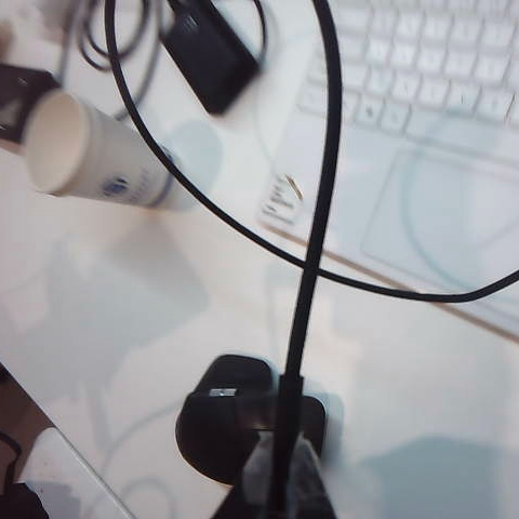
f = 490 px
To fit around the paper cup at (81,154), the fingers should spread 6.0 centimetres.
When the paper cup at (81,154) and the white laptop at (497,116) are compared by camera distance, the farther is the paper cup.
